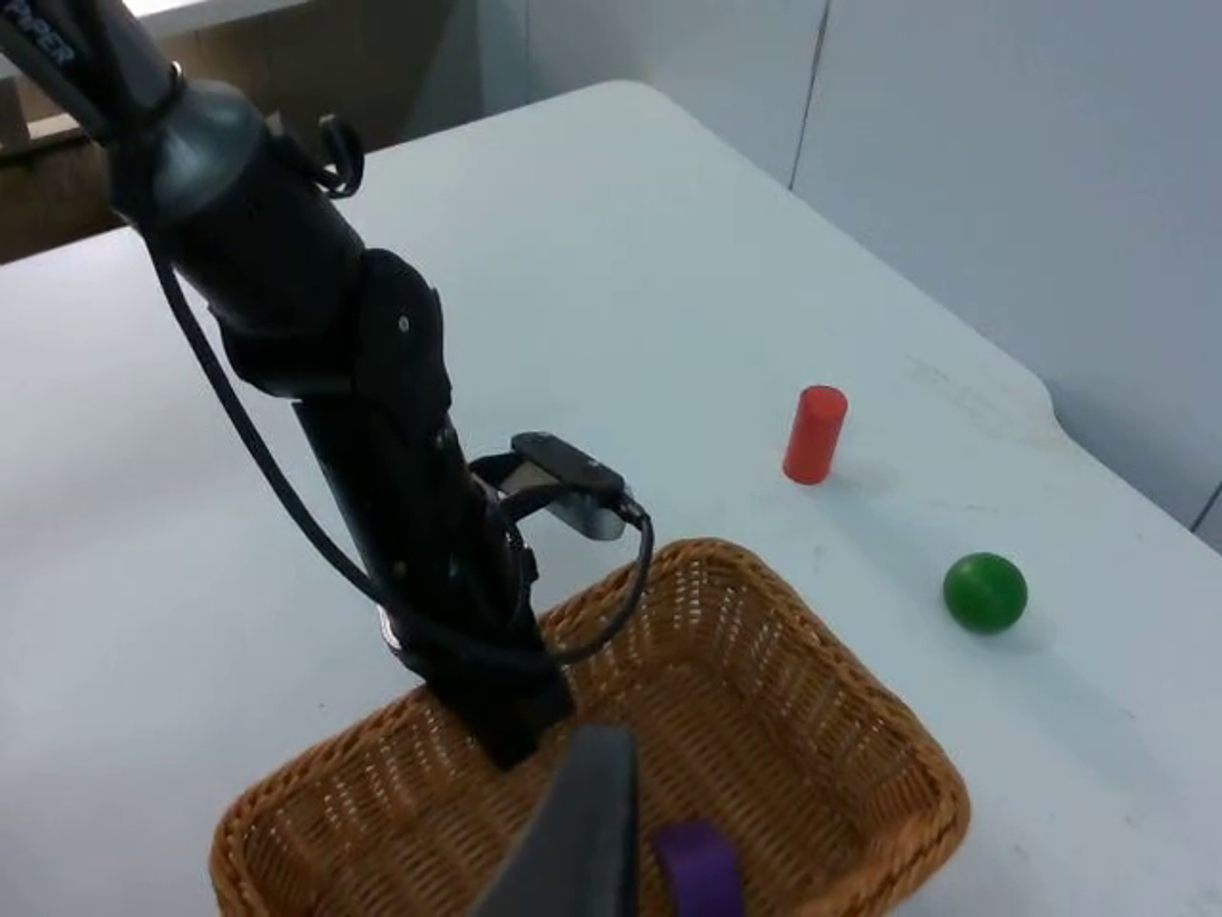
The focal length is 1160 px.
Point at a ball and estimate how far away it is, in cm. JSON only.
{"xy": [988, 591], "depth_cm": 64.5}
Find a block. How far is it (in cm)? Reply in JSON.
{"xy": [701, 870], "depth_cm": 51.9}
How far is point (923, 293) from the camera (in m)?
0.890
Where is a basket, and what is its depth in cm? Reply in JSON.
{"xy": [764, 726], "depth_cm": 60.6}
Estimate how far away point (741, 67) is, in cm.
97.0
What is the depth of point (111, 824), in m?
0.556
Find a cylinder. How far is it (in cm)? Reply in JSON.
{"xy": [816, 432], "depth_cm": 70.8}
